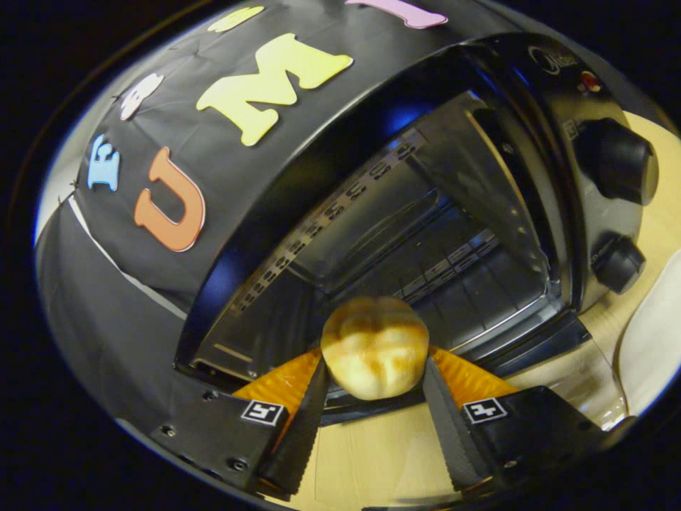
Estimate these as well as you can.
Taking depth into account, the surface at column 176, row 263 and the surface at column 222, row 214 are twelve inches apart.
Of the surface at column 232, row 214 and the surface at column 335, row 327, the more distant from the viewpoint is the surface at column 232, row 214.
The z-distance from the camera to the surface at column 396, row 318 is five inches.
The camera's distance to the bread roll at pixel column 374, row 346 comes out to four inches.
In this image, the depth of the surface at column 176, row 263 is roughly twenty-five inches.
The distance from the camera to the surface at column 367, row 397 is four inches.
